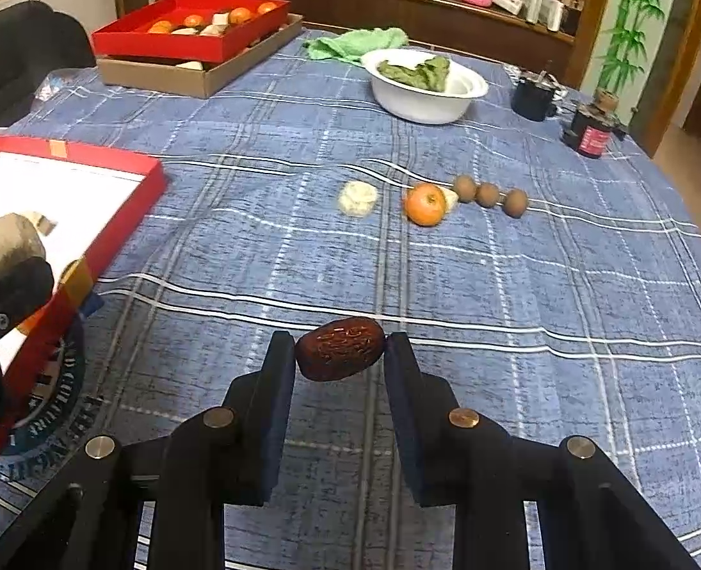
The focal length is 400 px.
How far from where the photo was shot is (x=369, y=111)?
1.387ft

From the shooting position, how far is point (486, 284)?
27.1cm

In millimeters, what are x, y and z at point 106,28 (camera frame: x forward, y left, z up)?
(409, 364, 374)

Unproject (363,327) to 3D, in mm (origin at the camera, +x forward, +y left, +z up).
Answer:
(123, -4, -13)

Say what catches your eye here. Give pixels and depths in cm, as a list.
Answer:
- beige chunk [359,199]: 29.2 cm
- dark red date [341,350]: 11.8 cm
- green cloth [356,42]: 52.6 cm
- cardboard box [196,74]: 39.4 cm

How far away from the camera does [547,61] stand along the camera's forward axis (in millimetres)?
685

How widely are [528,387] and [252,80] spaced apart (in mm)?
472

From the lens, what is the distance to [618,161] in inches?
16.49

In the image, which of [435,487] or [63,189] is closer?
[435,487]

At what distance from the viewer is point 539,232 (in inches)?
12.35

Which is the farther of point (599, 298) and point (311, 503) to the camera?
point (599, 298)

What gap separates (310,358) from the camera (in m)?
0.118

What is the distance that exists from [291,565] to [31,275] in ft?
0.541

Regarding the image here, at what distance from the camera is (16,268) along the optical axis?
4.13 inches

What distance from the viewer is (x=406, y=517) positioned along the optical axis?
0.167 meters

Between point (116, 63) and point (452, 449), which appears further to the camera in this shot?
point (116, 63)

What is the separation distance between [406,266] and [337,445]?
0.135 meters

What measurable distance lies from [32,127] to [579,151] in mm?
710
